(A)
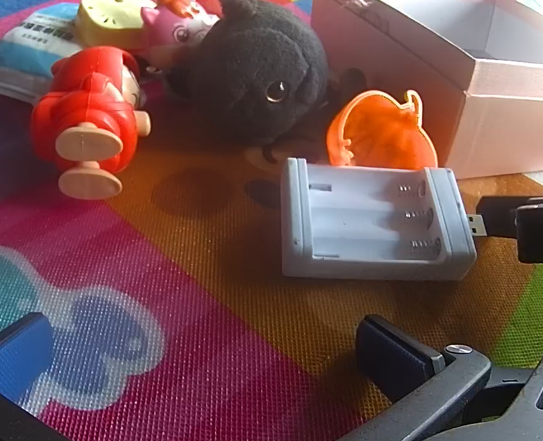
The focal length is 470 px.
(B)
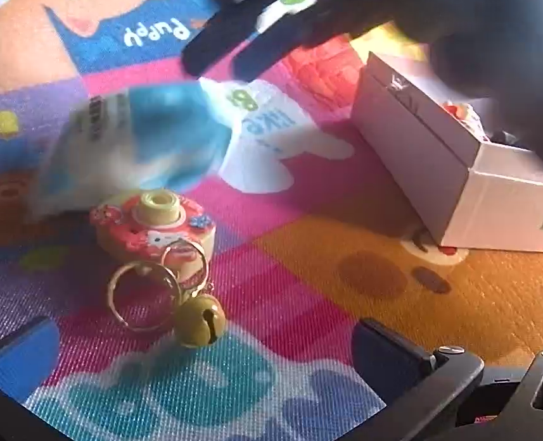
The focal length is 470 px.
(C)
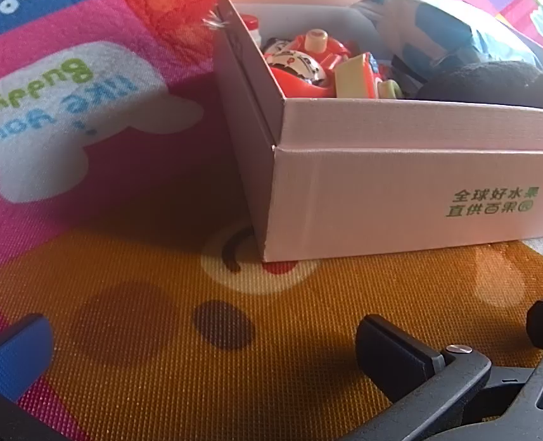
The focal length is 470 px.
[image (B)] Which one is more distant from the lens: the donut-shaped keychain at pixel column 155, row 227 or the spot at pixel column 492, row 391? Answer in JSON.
{"result": "donut-shaped keychain at pixel column 155, row 227"}
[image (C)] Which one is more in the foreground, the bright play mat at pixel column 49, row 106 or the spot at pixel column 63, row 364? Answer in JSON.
{"result": "spot at pixel column 63, row 364"}
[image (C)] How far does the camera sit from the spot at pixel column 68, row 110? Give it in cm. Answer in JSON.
{"result_cm": 27}
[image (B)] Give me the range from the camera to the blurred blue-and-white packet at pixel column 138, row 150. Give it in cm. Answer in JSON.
{"result_cm": 22}
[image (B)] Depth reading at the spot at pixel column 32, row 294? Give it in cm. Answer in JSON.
{"result_cm": 18}
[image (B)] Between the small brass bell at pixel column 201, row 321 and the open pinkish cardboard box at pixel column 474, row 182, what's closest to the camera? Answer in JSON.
{"result": "small brass bell"}
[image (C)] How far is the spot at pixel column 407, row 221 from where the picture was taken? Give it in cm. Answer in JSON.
{"result_cm": 18}
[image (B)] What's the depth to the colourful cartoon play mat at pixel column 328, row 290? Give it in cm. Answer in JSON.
{"result_cm": 22}
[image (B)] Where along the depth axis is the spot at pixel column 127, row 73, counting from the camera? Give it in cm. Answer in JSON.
{"result_cm": 35}
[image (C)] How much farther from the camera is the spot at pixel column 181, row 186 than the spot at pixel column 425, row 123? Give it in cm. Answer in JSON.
{"result_cm": 6}
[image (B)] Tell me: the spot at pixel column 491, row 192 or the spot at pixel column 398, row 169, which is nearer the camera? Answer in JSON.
{"result": "spot at pixel column 491, row 192"}
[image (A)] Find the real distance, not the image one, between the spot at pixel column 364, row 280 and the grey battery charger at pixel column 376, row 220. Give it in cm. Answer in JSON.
{"result_cm": 3}
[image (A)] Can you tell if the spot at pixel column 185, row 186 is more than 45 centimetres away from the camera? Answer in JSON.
{"result": false}
